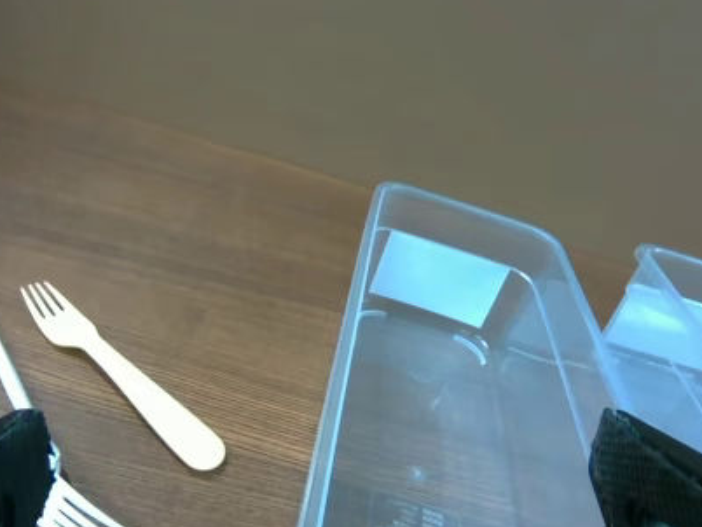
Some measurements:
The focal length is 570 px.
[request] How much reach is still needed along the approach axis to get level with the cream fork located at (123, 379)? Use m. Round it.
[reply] 0.17 meters
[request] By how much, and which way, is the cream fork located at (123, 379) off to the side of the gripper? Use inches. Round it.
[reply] left: 4 inches
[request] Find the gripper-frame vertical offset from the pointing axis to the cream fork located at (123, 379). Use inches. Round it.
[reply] down: 5 inches
